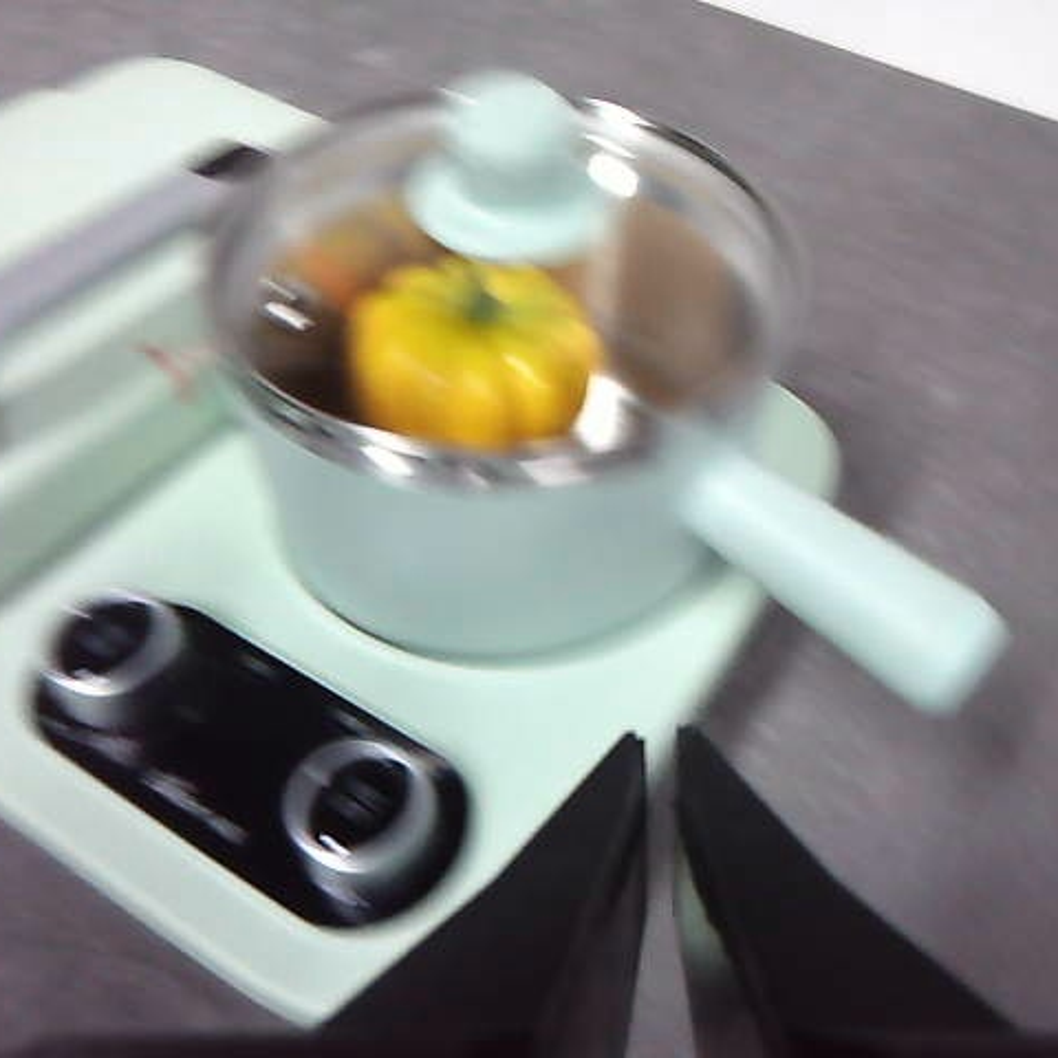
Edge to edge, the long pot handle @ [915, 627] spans three centimetres.
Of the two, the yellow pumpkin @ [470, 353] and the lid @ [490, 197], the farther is the yellow pumpkin.
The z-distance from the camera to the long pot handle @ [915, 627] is twenty-three centimetres.
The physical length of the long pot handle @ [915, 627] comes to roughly eight centimetres.
